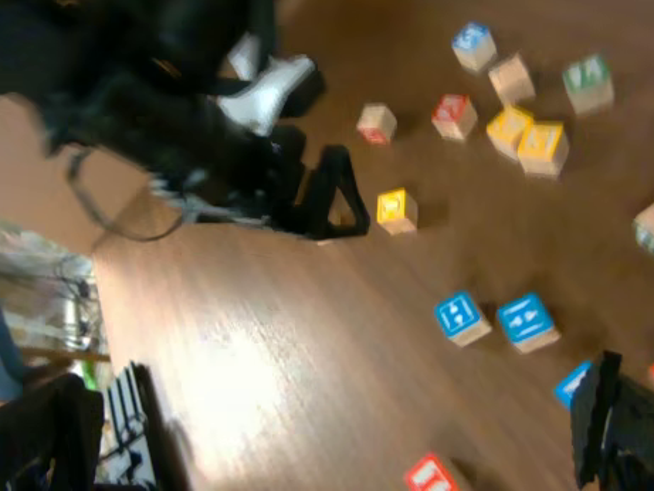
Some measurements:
In top-left-origin pixel coordinates, would checking whether the y of the blue-topped cube seen at (461, 320) exceeds the y of the green block seen at (588, 74) return true?
yes
For a grab at the centre of this view, which way should the robot correct to get the green block seen at (588, 74), right or left?
right
Sliding a ruler held flat across the picture from its bottom edge upward, which of the blue-topped cube seen at (461, 320) or the yellow block seen at (542, 135) does the ruler reach first?
the blue-topped cube
In the camera image, which way should you move to go from the blue-topped cube seen at (461, 320) toward the green block seen at (588, 74), left or right?
right
Suppose the blue-topped cube seen at (461, 320) and a cup placed at the exact middle of the image trade positions. Which way does the blue-topped cube seen at (461, 320) travel, left or right?
left
